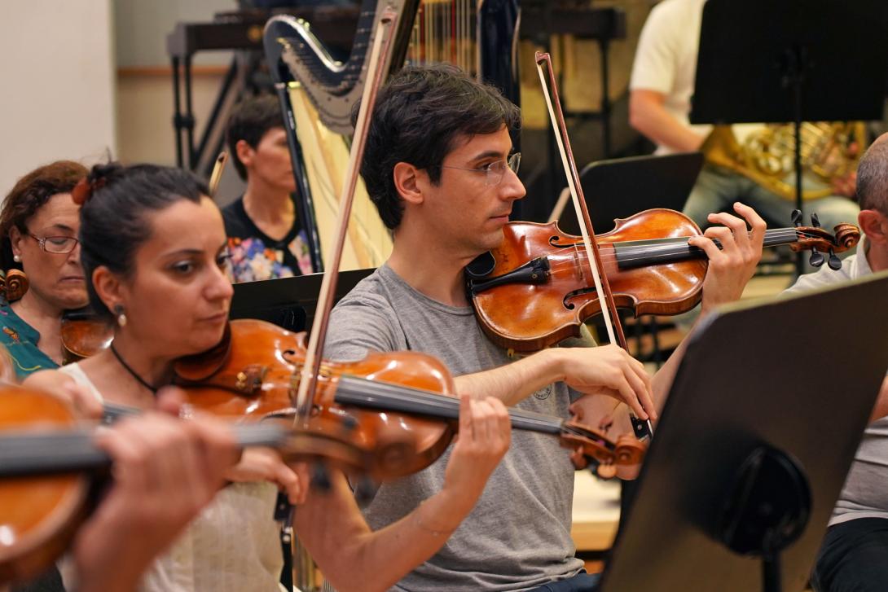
1. How far away does the violin bow at (344, 216) sit from the point where this was shot? Give it in cm.
About 186 cm.
2. Check which of the gold brass instrument and pixel (454, 250) is farther from the camera.
The gold brass instrument is further.
3. Estimate the extra distance from the camera to the black music stand at (632, 187) compared with the violin at (362, 401). Give it in cm.
93 cm.
4. The eyeglasses at (494, 168) — depth? Give it in cm.
It's roughly 216 cm from the lens.
5. Which of these is closer to the viewer: pixel (419, 234) or pixel (775, 100)?
Pixel (419, 234) is nearer.
6. What's the range from the camera to pixel (238, 391)? Give it in cm.
Depth: 179 cm.
